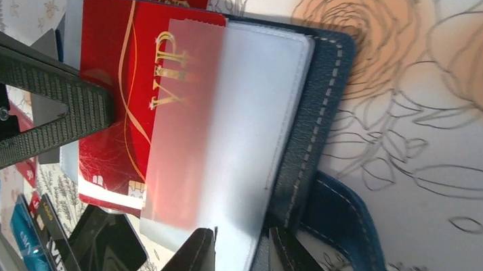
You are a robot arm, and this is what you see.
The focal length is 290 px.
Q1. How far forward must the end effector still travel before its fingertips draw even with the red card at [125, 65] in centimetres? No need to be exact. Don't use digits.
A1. four centimetres

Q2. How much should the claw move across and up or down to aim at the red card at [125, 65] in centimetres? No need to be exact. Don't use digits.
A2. five centimetres left; five centimetres up

